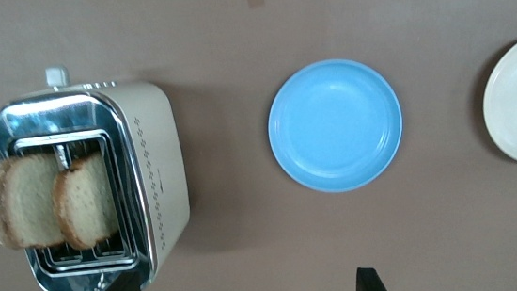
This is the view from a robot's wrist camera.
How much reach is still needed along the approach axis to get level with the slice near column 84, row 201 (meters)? That'd be 0.228 m.
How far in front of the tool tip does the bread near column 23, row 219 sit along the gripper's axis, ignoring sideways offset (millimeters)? Close to 205 mm.
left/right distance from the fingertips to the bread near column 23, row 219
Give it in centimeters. Around 24.9 cm left.
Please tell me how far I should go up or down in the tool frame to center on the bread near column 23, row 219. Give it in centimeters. It's 4.0 cm down.
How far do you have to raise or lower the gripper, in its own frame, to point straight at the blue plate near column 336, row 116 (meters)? It's 0.062 m up in the gripper's frame.
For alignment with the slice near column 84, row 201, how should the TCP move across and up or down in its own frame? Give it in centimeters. It's 19.6 cm left and 2.6 cm down.
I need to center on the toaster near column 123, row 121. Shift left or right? Pretty sure it's left.
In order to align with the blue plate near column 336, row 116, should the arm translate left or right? Right, as far as I can tell.
